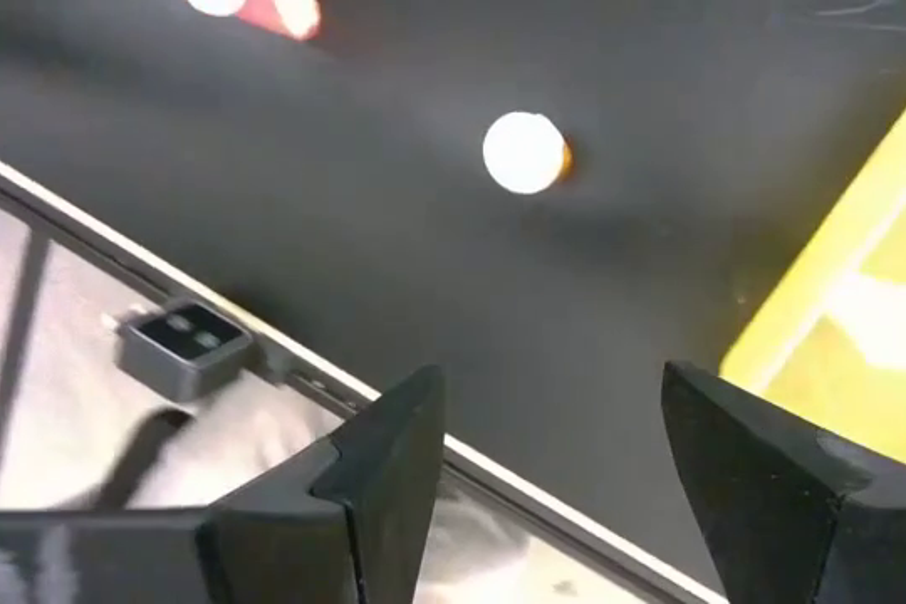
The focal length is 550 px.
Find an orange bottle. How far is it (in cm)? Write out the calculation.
Pixel: (524, 151)
Opposite edges: (500, 116), (549, 186)
Span in pixels = √((549 - 500)² + (186 - 116)²) = 85 px
Real span ≈ 3.0 cm
Depth = focal length · real span / span in pixels = 550 · 3.0 / 85 = 19.4 cm
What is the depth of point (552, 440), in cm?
28.5
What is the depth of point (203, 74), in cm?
28.3
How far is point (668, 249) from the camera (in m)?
0.250
